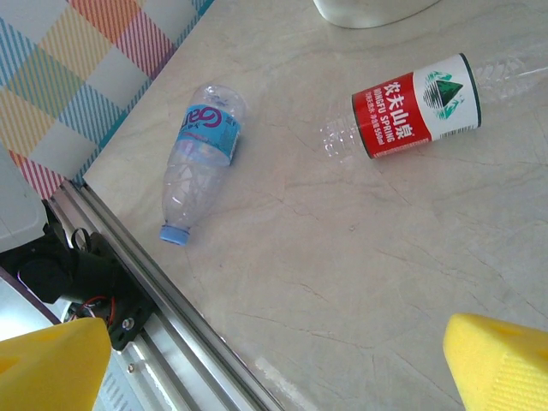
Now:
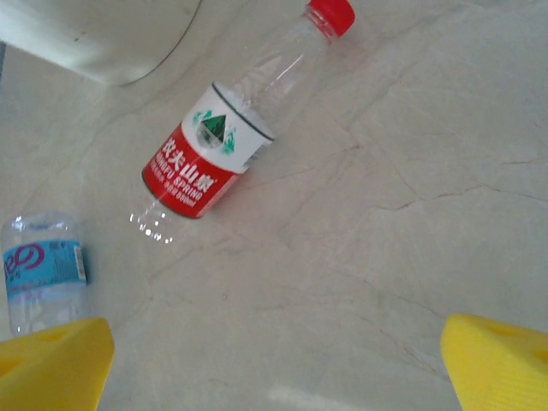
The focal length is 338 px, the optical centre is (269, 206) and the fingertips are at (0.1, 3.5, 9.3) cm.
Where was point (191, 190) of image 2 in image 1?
[389, 131]
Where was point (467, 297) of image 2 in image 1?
out of view
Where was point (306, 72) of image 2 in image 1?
[540, 84]
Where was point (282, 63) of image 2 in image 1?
[525, 66]
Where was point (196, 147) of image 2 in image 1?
[418, 99]
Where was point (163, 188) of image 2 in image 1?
[368, 118]
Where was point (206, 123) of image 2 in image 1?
[439, 84]
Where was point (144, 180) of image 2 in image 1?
[353, 104]
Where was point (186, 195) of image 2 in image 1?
[382, 133]
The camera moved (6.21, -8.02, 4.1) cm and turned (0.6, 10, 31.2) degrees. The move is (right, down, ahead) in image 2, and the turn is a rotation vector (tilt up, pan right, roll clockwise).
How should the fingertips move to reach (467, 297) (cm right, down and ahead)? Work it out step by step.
Same point in image 1: out of view, so can't triangulate
Depth ~ 19.7 cm
Right of the camera ~ 11.7 cm
Down from the camera ~ 5.4 cm
From the fingertips = (right, down, depth) - fingertips = (11.7, 5.4, 19.7) - (0.1, 3.5, 9.3) = (11.6, 1.9, 10.4) cm
Would the fingertips close on that exact spot? no
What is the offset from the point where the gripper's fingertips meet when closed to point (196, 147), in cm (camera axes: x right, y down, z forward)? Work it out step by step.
Same point in image 1: (418, 99)
Lens distortion: small
Corrected for the turn = (418, 99) rotated by (-0.6, -10, -31.2) degrees = (283, 64)
Parallax in x = 283 - 196 = 87 px
Pixels from centre = 283 - 269 = 14 px
Depth = (focal length * move right - pixels from centre * move ahead) / parallax = (338 * 6.21 - 14 * 4.1) / 87 = (2098.98 - 57.4) / 87 = 2041.58 / 87 = 23.5 cm
Right of the camera = (x - centre x) * depth / focal length = (196 - 269) * 23.5 / 338 = -5.1 cm
Down from the camera = (y - centre y) * depth / focal length = (147 - 206) * 23.5 / 338 = -4.1 cm
From the fingertips = (right, down, depth) - fingertips = (-5.1, -4.1, 23.5) - (0.1, 3.5, 9.3) = (-5.2, -7.6, 14.2) cm
Would the fingertips close on that exact spot? no
